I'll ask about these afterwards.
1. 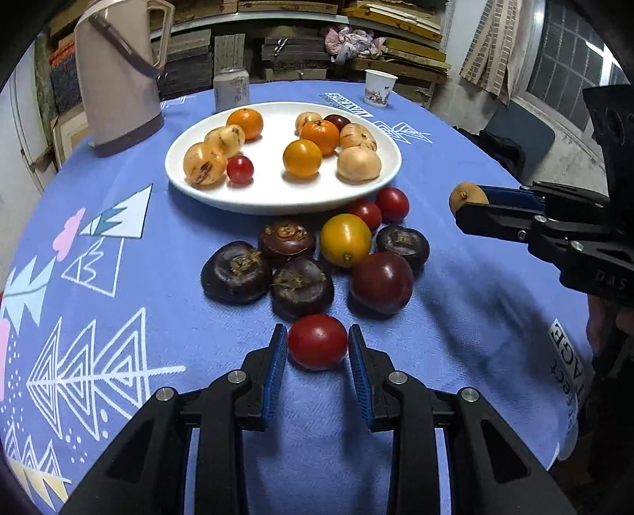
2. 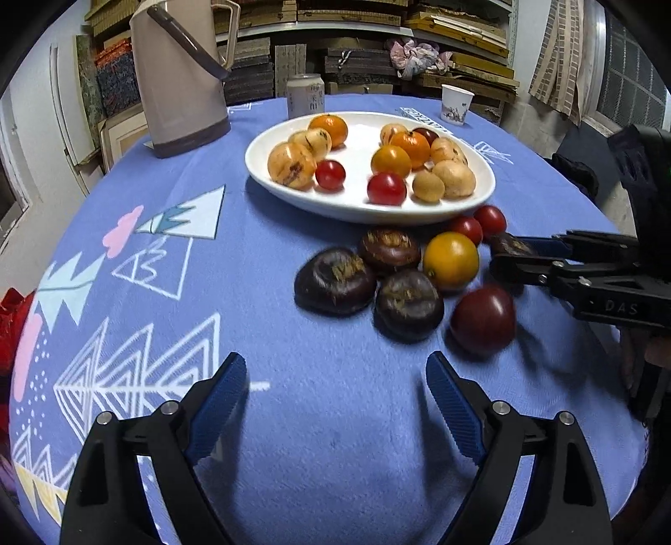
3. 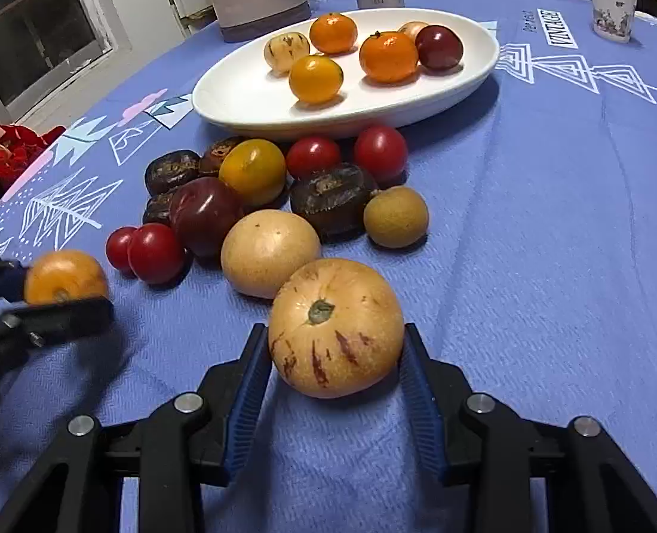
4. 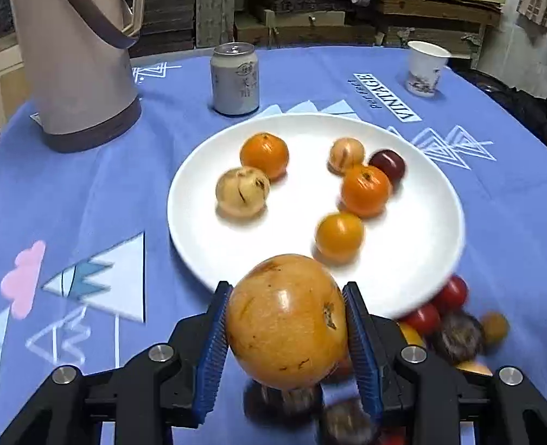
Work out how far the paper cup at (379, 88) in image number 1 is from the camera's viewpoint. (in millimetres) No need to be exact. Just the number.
415
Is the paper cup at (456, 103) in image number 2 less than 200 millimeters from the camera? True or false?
false
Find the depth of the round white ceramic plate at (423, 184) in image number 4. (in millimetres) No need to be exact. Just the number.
310
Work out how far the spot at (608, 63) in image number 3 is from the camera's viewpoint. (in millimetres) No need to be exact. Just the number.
247
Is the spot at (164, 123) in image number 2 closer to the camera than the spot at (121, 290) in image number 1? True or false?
false
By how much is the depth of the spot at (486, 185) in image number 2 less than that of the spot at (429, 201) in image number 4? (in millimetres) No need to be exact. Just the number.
95
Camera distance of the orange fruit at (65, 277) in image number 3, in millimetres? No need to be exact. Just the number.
131
